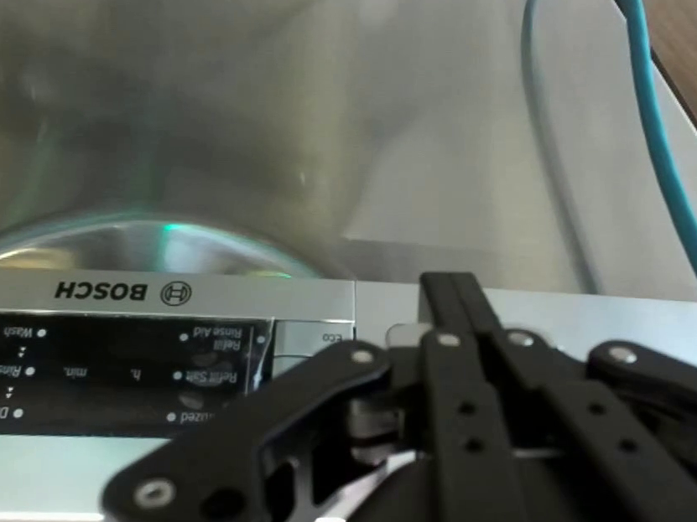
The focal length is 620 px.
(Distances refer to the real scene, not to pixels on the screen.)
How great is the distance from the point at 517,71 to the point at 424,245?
16.9cm

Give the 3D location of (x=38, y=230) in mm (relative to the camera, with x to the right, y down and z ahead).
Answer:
(-141, -14, 277)

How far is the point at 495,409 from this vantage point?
3.83 inches

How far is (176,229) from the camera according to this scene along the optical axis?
283 millimetres

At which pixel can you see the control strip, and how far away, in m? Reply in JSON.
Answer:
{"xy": [5, 469], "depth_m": 0.200}

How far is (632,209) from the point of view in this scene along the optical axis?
317mm

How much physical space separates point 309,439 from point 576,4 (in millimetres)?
454

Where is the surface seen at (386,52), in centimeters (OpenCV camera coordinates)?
(2.4, -13.6, 40.0)

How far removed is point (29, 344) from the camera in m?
0.222

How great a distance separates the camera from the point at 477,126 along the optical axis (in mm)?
354

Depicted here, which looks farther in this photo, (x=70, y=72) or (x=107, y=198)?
(x=70, y=72)

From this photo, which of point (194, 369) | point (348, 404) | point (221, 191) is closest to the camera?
point (348, 404)

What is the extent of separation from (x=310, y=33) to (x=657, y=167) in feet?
0.802

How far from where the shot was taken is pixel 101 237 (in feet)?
0.908

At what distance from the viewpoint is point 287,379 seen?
111 mm

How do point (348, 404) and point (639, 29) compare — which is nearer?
point (348, 404)

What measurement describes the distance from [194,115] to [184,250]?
10.2cm

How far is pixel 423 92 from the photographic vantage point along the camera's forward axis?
0.372 m
